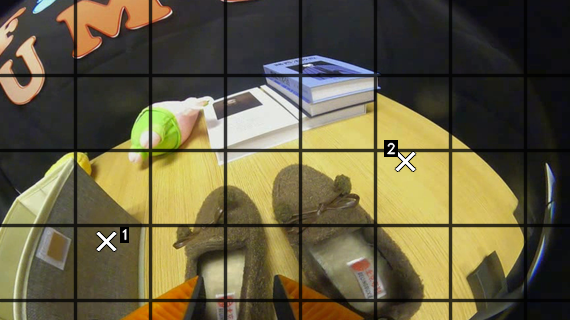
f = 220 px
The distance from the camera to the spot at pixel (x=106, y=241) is 17.0 centimetres.
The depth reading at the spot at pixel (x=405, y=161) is 31.3 centimetres.
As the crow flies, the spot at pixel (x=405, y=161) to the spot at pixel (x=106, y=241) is 43.5 centimetres.
